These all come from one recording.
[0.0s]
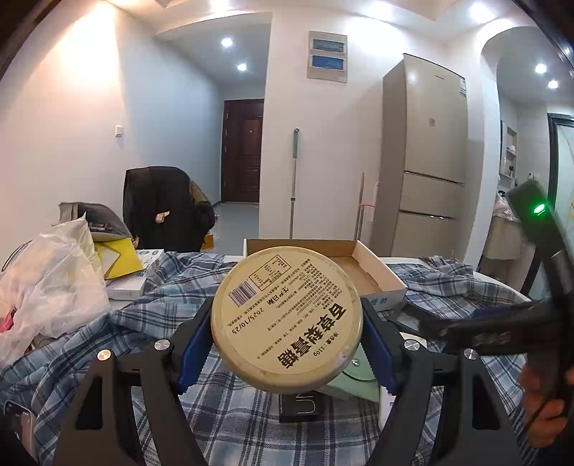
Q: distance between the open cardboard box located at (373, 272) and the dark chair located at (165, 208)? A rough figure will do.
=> ~4 feet
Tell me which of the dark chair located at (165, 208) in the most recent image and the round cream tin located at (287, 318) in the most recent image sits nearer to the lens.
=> The round cream tin
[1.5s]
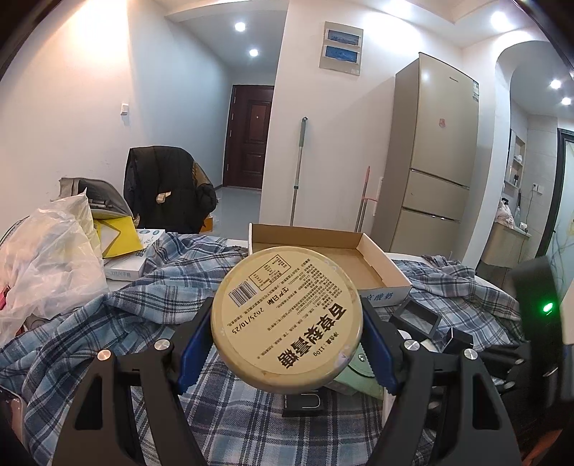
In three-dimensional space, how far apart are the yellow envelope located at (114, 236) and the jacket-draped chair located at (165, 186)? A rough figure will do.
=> ~3 feet
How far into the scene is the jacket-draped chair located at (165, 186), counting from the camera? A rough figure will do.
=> ~4 feet
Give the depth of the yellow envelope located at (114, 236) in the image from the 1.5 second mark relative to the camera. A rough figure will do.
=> ~1 foot
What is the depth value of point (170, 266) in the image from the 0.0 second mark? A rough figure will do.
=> ~1 foot
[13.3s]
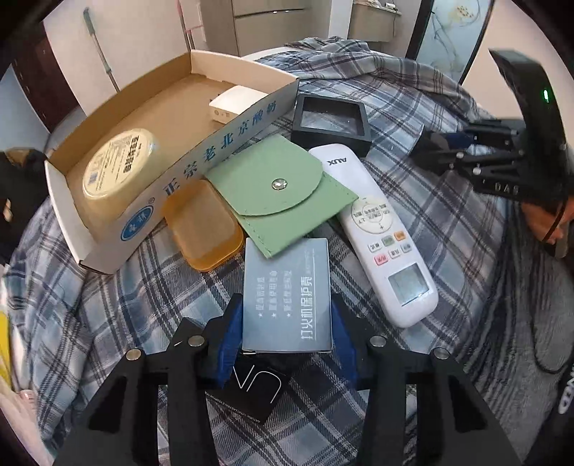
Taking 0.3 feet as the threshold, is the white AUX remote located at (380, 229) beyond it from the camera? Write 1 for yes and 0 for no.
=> 1
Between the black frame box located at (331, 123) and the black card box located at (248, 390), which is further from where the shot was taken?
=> The black frame box
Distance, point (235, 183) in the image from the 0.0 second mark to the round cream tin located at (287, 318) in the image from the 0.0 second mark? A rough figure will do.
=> ~15 feet
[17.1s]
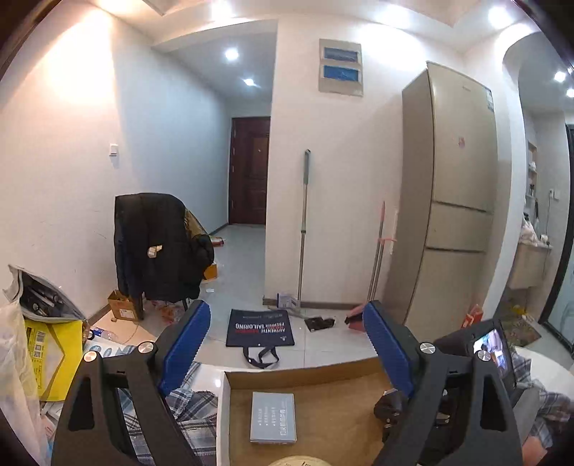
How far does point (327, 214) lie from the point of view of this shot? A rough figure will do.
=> ~5 feet
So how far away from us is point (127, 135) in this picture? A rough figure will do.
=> ~4 feet
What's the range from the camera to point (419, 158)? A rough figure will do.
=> ~3 feet
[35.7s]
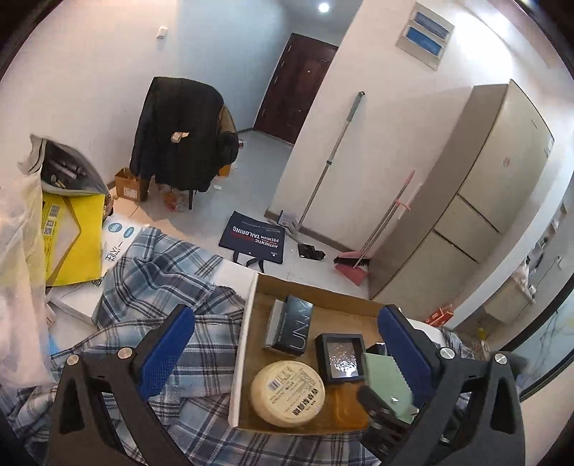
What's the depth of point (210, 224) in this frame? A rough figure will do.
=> ~5 feet
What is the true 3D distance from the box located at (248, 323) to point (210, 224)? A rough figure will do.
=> ~5 feet
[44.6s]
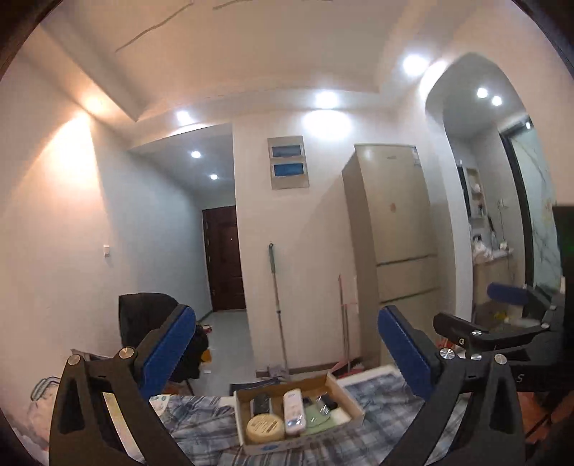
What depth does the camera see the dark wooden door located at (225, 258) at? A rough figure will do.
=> ~14 feet
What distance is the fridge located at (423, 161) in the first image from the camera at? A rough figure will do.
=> ~4 feet
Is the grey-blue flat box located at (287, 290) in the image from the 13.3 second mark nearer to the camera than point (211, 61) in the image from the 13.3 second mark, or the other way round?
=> The grey-blue flat box located at (287, 290) in the image from the 13.3 second mark
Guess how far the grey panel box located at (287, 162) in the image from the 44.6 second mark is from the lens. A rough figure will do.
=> ~6 feet
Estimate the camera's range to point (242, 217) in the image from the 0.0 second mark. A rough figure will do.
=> ~11 feet
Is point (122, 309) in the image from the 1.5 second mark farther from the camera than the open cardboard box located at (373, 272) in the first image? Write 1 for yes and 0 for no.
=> 0
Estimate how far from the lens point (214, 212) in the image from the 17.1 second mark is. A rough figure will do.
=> ~12 feet
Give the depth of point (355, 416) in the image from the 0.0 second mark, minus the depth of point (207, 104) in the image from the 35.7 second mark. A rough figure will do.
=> -3 feet
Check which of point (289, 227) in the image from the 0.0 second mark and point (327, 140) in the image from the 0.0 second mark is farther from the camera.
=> Point (289, 227) in the image from the 0.0 second mark
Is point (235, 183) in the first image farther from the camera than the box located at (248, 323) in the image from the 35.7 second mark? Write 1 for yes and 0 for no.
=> 1
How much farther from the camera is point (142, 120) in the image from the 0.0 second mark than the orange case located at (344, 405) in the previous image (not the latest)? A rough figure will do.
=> 5 feet
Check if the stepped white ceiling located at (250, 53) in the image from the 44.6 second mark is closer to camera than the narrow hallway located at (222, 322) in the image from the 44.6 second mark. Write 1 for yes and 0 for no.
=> 1
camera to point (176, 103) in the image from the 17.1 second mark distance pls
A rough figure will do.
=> ~6 feet
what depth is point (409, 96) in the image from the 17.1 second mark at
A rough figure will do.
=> ~3 feet
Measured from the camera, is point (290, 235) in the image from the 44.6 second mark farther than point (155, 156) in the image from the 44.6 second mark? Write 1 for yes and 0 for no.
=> 0
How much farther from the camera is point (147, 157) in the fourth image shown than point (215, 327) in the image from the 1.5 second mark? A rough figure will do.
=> 5 feet
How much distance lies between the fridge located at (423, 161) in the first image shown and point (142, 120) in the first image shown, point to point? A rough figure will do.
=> ~8 feet
